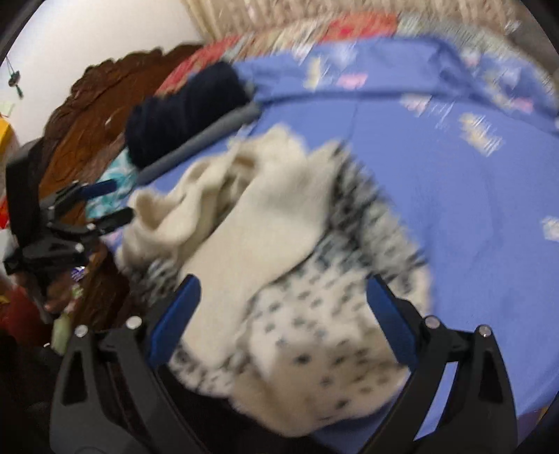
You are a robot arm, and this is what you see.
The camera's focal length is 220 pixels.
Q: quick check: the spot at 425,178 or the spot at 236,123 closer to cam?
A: the spot at 425,178
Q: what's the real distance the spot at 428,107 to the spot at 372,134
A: 0.18 meters
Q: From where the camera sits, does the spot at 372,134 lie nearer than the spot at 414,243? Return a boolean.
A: false
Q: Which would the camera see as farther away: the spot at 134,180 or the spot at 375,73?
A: the spot at 134,180
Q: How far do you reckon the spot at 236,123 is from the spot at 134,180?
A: 0.38 meters
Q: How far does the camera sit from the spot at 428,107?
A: 0.36 meters
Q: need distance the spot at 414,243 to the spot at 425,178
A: 0.12 meters
